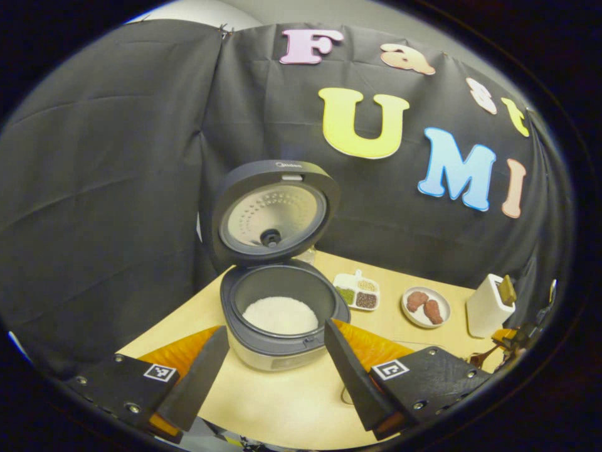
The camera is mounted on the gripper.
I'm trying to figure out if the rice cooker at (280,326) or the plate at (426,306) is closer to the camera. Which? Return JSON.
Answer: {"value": "rice cooker"}
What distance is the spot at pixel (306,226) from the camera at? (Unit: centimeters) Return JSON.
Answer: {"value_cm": 42.6}
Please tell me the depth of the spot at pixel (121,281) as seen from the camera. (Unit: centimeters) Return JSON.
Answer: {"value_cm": 53.8}
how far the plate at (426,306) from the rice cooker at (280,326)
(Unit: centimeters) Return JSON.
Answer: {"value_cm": 51.5}
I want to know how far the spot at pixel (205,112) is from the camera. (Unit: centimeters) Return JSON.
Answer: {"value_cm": 73.2}
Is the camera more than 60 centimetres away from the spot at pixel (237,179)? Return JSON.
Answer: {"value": false}
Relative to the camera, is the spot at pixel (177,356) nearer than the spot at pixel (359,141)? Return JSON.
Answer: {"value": true}
